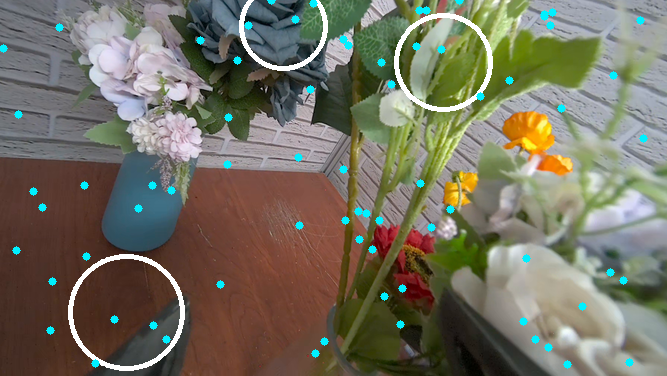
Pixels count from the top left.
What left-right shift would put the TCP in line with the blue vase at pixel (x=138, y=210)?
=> 24.0 cm left.
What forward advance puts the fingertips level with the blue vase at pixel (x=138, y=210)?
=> ~22.2 cm.
